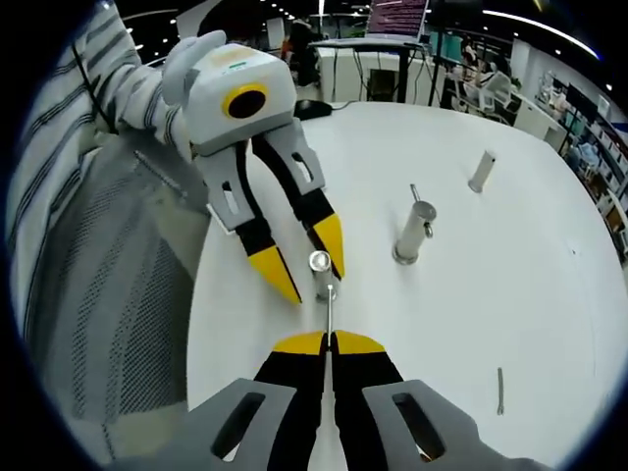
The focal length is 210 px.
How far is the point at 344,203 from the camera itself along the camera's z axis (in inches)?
9.21

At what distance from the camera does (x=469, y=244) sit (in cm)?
19.1

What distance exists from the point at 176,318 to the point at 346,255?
0.210 meters

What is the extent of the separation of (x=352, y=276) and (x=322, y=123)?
1.041 feet

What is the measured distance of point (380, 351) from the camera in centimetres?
8.0

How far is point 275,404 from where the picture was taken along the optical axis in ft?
0.148

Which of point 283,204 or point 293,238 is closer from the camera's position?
point 293,238

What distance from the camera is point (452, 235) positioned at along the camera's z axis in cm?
20.0

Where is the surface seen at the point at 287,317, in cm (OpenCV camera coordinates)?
(-3.0, 6.5, 16.6)

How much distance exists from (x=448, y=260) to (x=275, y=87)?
20.9 centimetres

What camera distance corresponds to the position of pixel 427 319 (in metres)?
0.155

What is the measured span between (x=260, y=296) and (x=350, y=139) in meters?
0.279

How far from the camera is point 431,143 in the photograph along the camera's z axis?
308mm

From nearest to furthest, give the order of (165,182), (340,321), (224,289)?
(340,321)
(224,289)
(165,182)

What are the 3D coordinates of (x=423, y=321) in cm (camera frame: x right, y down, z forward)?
(8.5, 6.9, 15.5)

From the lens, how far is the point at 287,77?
9.2 cm

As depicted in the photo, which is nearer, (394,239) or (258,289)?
(258,289)
